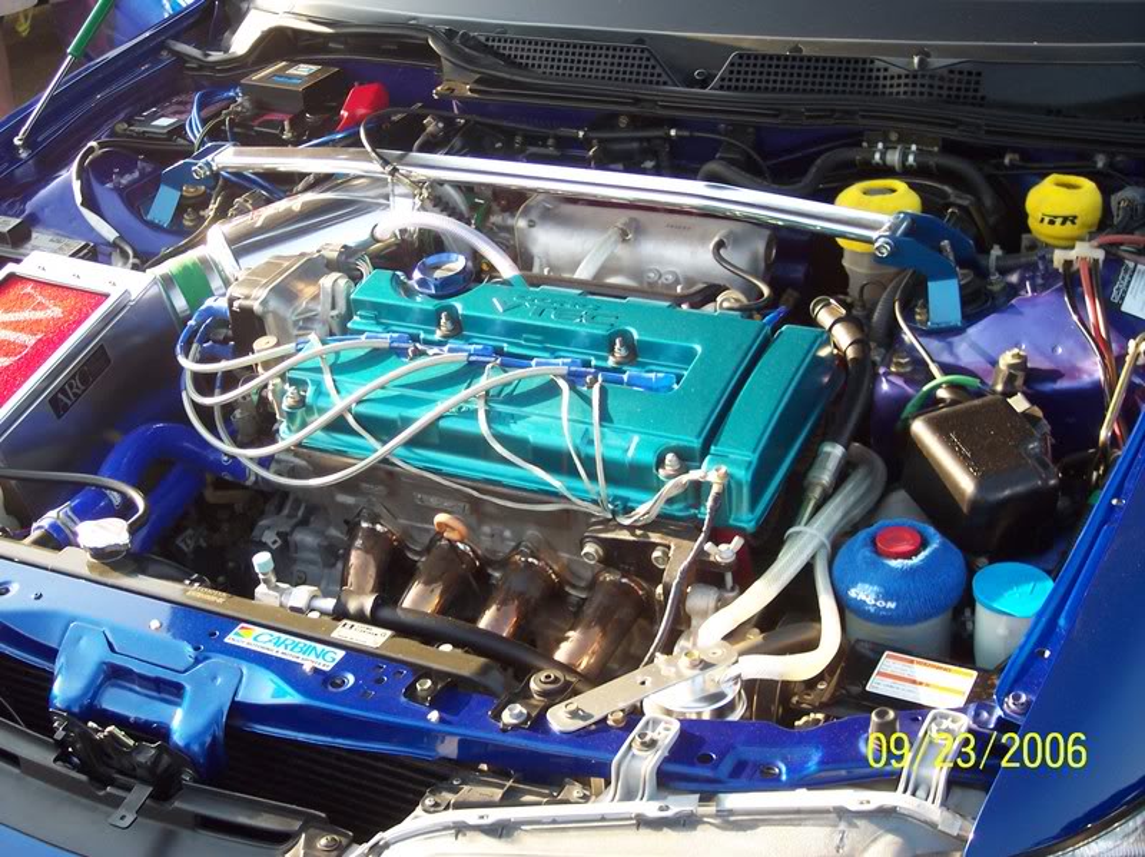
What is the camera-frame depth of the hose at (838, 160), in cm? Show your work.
Edge pixels: (703, 163), (1002, 210)
Actual size across the view: about 32.9 cm
Apparent size = sqrt((1002 - 703)^2 + (210 - 163)^2) = 303 px
Focal length: about 1690 px
Distance = focal length * actual size / apparent size = 1690 * 32.9 / 303 = 183.5 cm
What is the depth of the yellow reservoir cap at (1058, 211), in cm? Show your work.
Edge pixels: (1024, 210), (1103, 210)
Actual size across the view: about 7.8 cm
Apparent size = 1103 - 1024 = 79 px
Distance = focal length * actual size / apparent size = 1690 * 7.8 / 79 = 166.9 cm
